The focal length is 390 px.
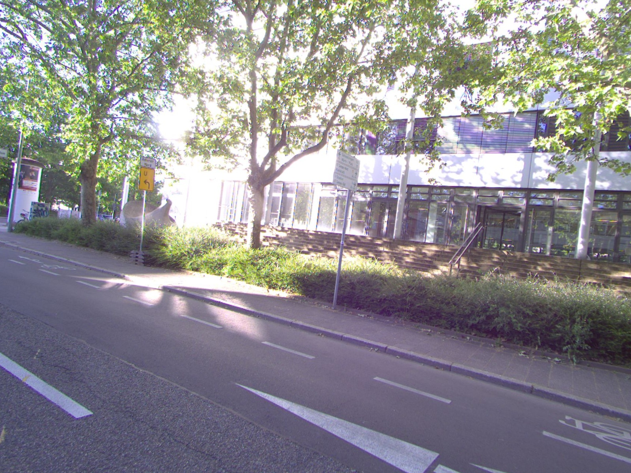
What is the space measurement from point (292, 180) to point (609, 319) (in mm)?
22314

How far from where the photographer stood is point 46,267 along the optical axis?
11199 millimetres

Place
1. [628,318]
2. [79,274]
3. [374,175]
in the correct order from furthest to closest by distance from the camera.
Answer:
[374,175] → [79,274] → [628,318]

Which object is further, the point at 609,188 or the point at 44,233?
the point at 44,233

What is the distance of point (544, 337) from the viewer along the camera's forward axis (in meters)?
6.90

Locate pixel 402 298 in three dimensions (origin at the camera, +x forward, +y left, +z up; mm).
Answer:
(8584, -1962, -1340)

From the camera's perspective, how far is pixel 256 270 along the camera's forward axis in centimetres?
1104

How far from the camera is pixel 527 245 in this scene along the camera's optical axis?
18650 mm

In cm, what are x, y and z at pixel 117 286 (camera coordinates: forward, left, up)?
(947, 468, -115)

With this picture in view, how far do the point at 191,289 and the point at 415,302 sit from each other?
5499 mm

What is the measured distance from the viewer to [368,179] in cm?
2363

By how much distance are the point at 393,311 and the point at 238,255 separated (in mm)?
5276

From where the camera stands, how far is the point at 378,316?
8738mm

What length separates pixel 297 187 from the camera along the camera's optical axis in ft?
109

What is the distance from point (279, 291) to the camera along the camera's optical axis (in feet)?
34.4

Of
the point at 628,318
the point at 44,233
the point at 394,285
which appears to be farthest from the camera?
the point at 44,233

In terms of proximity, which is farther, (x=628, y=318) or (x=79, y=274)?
(x=79, y=274)

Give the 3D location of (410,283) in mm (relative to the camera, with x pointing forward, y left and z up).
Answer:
(9046, -2247, -1081)

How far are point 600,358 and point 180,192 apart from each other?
32707mm

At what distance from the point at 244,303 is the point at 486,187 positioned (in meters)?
15.7

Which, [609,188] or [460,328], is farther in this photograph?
[609,188]

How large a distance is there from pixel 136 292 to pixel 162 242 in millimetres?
5076

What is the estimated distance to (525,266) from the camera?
1399cm
